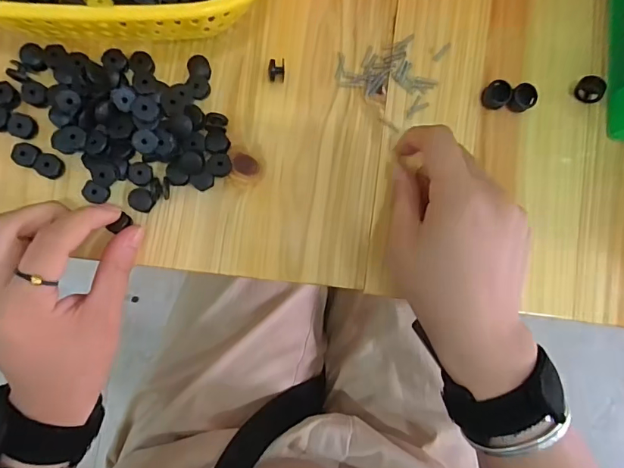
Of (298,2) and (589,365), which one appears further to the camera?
(589,365)

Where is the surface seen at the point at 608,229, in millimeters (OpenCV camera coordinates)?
(201, -3, 295)

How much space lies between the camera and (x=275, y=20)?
0.277m

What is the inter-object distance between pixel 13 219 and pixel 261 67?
163 mm

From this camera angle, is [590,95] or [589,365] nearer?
[590,95]

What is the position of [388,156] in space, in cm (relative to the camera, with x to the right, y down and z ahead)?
(5.0, -5.0, 28.1)

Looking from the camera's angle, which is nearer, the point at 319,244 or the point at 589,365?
the point at 319,244

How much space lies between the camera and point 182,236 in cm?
26.2

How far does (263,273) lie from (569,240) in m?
0.206

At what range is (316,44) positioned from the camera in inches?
11.05

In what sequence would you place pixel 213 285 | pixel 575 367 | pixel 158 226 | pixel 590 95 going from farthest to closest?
pixel 575 367 → pixel 213 285 → pixel 590 95 → pixel 158 226

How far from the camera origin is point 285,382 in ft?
1.297

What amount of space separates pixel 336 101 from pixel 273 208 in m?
0.081

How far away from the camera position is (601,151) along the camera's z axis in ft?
0.980

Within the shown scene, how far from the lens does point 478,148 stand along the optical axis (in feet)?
0.947

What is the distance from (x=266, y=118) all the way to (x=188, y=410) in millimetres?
248

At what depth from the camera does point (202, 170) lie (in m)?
0.257

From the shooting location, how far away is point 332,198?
275 mm

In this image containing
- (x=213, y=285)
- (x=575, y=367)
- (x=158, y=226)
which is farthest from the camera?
(x=575, y=367)

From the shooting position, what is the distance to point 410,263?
0.783 ft

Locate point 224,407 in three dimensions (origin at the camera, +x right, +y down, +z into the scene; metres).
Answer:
(-0.074, 0.147, 0.369)

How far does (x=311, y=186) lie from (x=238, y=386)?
20.2cm

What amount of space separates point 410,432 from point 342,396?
0.229 ft
